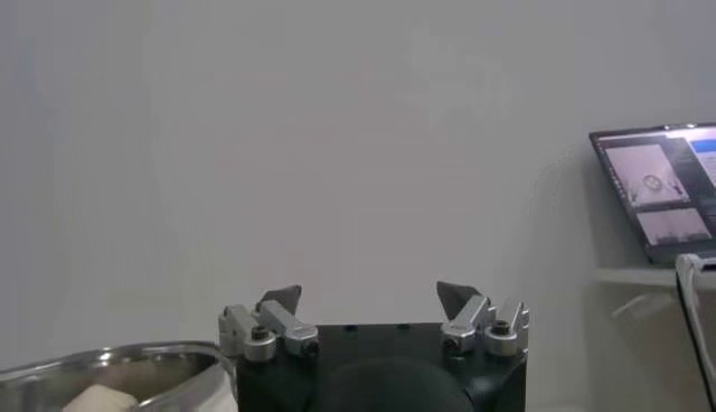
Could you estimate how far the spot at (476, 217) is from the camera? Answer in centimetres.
Somewhere near 69.7 centimetres.
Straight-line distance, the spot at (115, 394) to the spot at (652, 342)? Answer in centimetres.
The distance is about 80.7 centimetres.
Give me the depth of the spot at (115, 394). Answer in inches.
Somewhere near 14.2 inches.
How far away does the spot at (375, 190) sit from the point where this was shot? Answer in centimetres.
68.7 centimetres or so.
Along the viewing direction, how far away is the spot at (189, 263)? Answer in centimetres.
64.6 centimetres from the camera.
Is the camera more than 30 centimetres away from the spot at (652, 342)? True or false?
true
